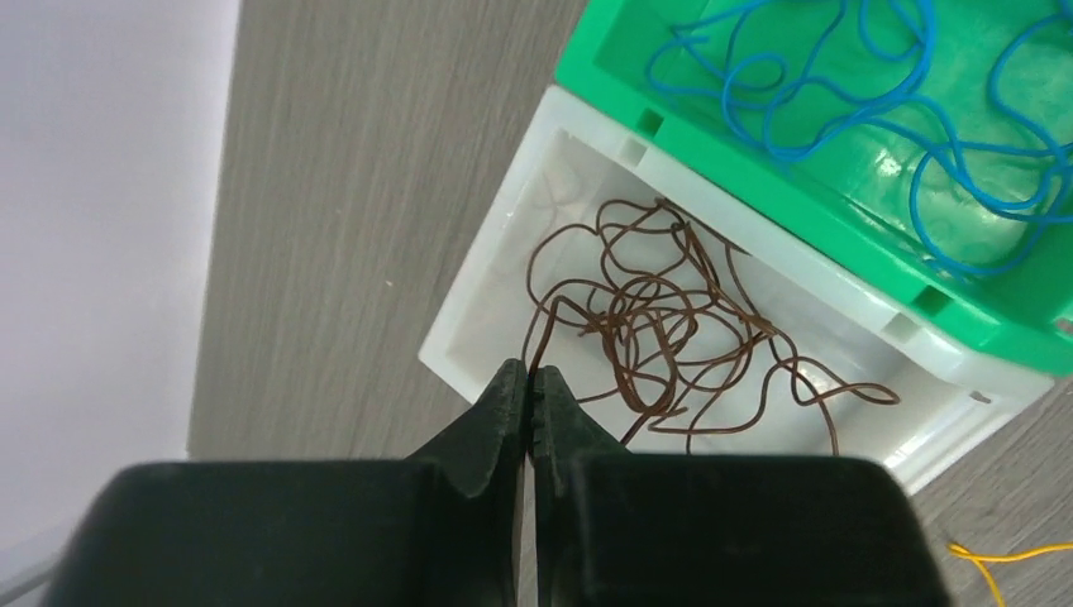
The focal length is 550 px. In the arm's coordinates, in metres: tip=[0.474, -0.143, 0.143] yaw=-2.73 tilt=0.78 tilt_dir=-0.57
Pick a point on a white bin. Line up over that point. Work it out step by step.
White bin: pixel (582, 163)
Spot straight below the gripper: (649, 292)
Error right in the picture ≈ -0.016 m
Error up in the picture ≈ 0.055 m
Picture right, in the arm's axes = (cos(yaw), sin(yaw)) = (cos(-2.73), sin(-2.73)) = (-0.916, -0.400)
Picture up, in the arm's axes = (-sin(yaw), cos(yaw)) = (0.400, -0.916)
Move = error right × picture right + error up × picture up = -0.016 × (-0.916, -0.400) + 0.055 × (0.400, -0.916) = (0.037, -0.044) m
Goal = tip + move = (0.474, -0.143) + (0.037, -0.044) = (0.511, -0.187) m
Length of the move = √(0.037² + (-0.044)²) = 0.057 m
Already lined up (within 0.02 m)? 0.057 ≥ 0.02, so no
